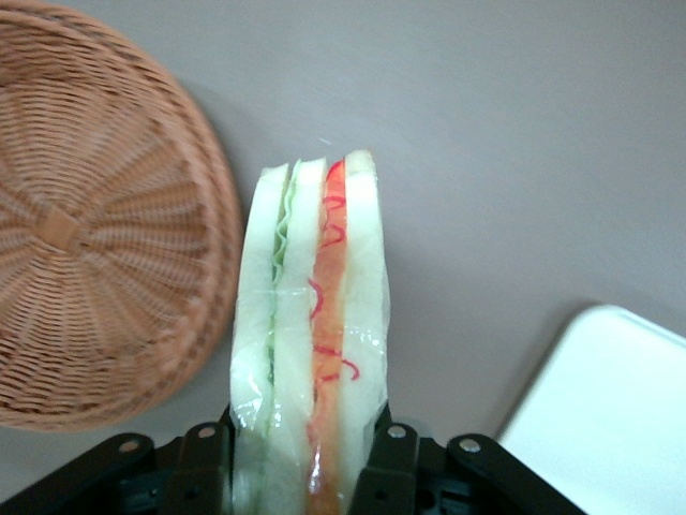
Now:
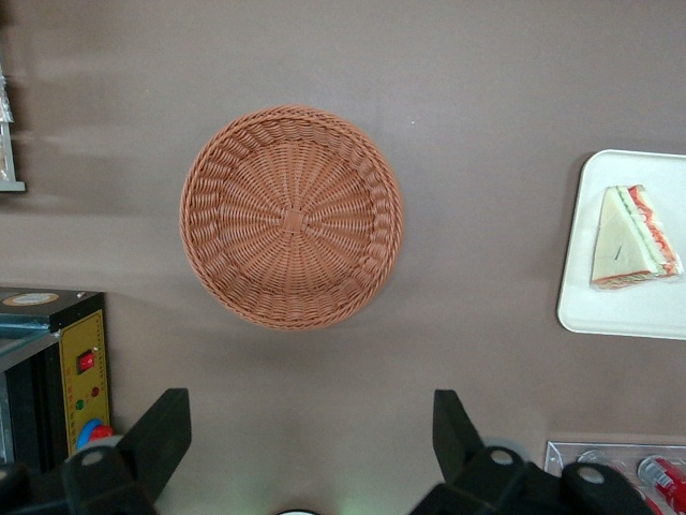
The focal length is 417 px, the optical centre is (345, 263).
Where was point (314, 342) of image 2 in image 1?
[51, 432]
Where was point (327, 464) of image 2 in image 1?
out of view
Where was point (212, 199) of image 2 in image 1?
out of view
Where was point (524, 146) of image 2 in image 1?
[492, 250]
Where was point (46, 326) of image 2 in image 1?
out of view
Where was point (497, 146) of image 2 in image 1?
[449, 234]
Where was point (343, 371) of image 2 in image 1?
hidden
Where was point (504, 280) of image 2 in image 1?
hidden
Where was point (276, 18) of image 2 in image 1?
out of view
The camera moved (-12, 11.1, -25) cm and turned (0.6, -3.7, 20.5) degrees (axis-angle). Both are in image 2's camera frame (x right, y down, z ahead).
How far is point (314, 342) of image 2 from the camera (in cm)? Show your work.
In image 1: (51, 432)
Lens distortion: small
With the camera's turn undone = (51, 432) rotated by (-0.6, 3.7, -20.5) degrees = (162, 516)
Shift in y = 516 - 342 = 174 px
Pixels from centre = 516 - 263 = 253 px
Depth = (focal length * move down - pixels from centre * move ahead) / shift = (417 * 11.1 - 253 * (-25)) / 174 = (4628.7 - (-6325)) / 174 = 10953.7 / 174 = 63.0 cm
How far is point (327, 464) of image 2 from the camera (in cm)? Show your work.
In image 1: out of view, so can't triangulate
Estimated depth ≈ 66.8 cm
